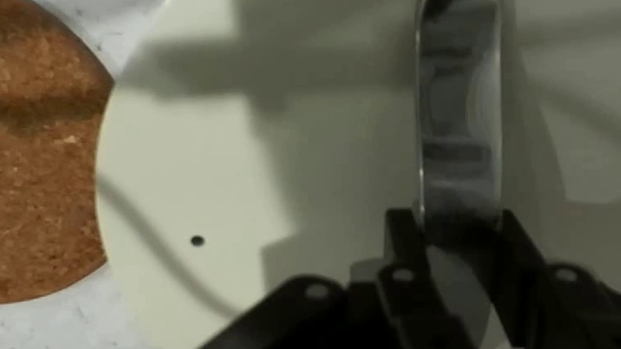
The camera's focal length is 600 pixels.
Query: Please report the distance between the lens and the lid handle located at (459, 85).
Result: ~14.9cm
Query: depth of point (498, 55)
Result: ~14.7cm
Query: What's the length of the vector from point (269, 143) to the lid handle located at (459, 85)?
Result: ~5.3cm
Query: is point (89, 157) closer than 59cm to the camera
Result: yes
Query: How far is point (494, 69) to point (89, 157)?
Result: ~20.4cm
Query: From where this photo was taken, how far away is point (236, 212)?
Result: ~17.4cm
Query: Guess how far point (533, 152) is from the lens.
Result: ~16.7cm
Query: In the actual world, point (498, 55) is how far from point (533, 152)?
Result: ~3.5cm
